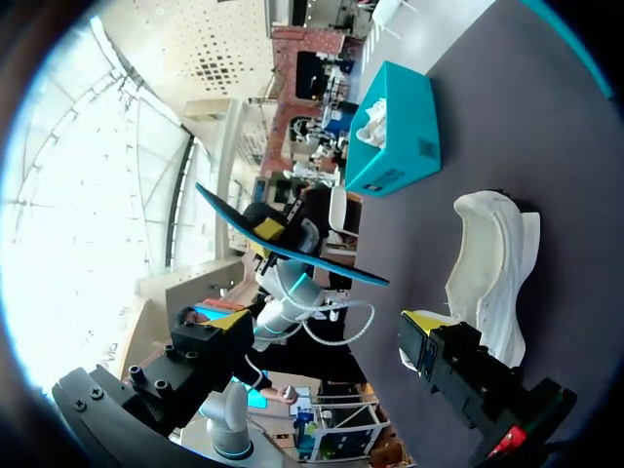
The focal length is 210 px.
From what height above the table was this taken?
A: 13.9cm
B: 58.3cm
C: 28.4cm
C
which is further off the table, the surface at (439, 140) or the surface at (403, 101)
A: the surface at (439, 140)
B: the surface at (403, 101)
B
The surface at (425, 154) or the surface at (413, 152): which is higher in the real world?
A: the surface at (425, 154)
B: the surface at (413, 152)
B
